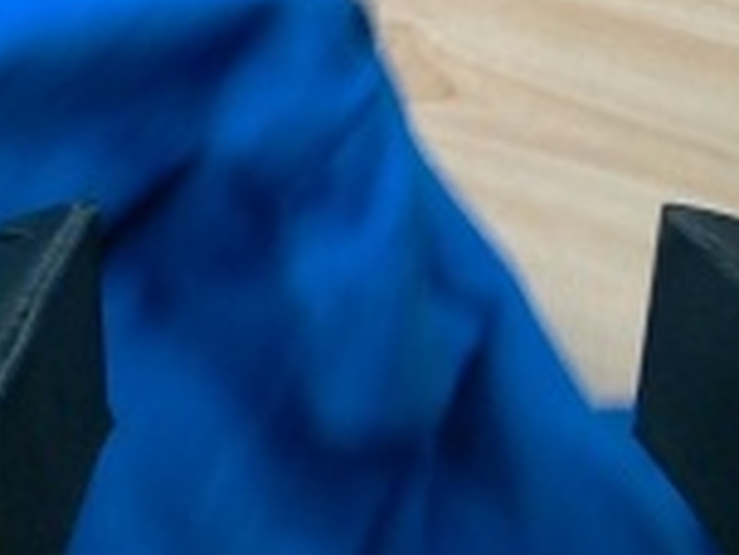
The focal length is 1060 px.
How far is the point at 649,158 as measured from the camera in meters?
0.21

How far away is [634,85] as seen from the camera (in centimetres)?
22.8

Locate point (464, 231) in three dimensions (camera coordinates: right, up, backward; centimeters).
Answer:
(1.6, 0.8, -19.0)

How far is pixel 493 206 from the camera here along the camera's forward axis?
8.18 inches

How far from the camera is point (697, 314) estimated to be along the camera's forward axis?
0.313ft

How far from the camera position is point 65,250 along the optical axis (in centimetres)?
9.2

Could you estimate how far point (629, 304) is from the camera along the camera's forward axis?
19.3 cm

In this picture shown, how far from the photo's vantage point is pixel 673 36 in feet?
0.78

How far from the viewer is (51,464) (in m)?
0.08

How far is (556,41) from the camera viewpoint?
0.24 m

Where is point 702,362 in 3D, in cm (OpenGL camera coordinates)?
(2.8, -0.7, -9.4)

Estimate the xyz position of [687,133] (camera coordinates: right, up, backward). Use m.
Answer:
(0.064, 0.029, -0.218)
